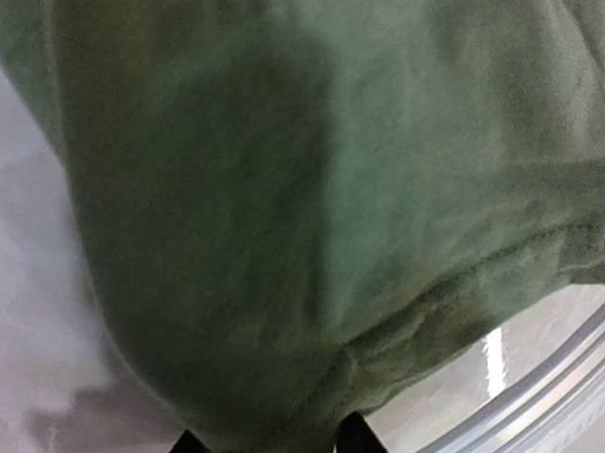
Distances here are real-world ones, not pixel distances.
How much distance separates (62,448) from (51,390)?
0.077 ft

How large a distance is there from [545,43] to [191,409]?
101mm

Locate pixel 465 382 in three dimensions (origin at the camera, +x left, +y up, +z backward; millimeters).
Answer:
(-56, -53, -123)

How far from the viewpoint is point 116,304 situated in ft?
0.22

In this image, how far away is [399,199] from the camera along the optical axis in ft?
0.24

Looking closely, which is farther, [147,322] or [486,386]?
[486,386]

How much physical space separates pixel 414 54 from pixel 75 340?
86mm

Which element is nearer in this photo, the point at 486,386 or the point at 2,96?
the point at 2,96

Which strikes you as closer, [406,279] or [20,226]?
[20,226]

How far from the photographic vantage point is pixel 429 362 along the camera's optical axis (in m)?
0.09

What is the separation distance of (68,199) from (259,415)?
0.195 feet

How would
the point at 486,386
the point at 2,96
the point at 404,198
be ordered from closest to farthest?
the point at 2,96
the point at 404,198
the point at 486,386

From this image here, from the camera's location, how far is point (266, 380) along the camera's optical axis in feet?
0.26

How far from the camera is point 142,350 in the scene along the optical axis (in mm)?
70

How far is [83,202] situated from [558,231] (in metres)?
0.10

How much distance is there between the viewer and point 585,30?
0.236ft

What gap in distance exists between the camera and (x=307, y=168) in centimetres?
6.8

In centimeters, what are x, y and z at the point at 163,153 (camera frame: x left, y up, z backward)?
(2.1, 1.1, -5.9)

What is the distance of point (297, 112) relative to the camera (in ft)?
0.21

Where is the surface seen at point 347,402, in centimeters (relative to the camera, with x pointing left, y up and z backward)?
(-1.1, -4.2, -8.9)

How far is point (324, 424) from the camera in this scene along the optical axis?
0.09 meters

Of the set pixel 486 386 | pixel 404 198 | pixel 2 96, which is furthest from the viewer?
pixel 486 386

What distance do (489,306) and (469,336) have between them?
1.0cm
